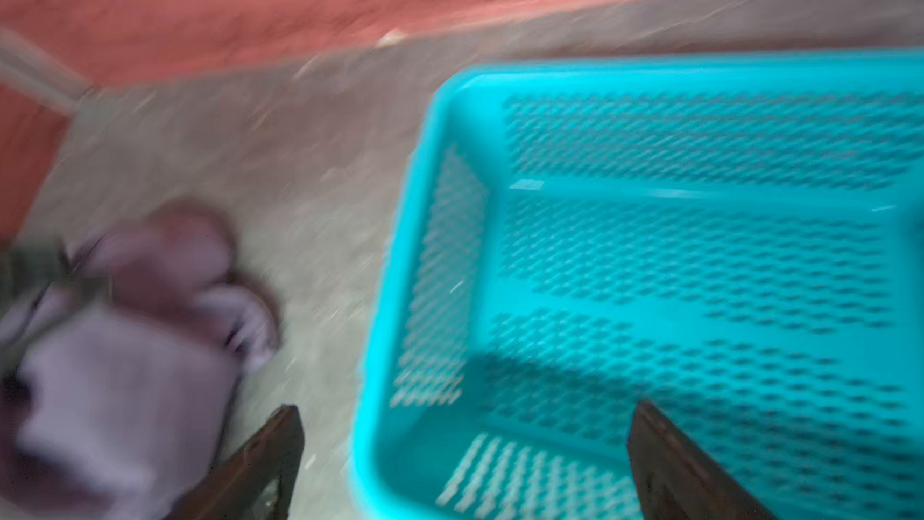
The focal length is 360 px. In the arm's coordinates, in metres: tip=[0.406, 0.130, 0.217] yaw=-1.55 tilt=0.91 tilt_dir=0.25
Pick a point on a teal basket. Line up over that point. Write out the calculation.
Teal basket: at (698, 233)
Going straight down, the gripper lands at: (537, 406)
Error right in the image: about 0.133 m
Error up in the image: about 0.118 m
Image right, in the arm's axes = (cos(yaw), sin(yaw)) = (cos(-1.55), sin(-1.55)) = (0.021, -1.000)
Image up, in the arm's axes = (-sin(yaw), cos(yaw)) = (1.000, 0.021)
Move = error right * image right + error up * image up = 0.133 * (0.021, -1.000) + 0.118 * (1.000, 0.021) = (0.121, -0.131) m
Target = tip + move = (0.406, 0.130) + (0.121, -0.131) = (0.527, -0.001) m
Length of the move = sqrt(0.121^2 + (-0.131)^2) = 0.178 m
Lined up to begin with (within 0.02 m)? 0.178 >= 0.02, so no
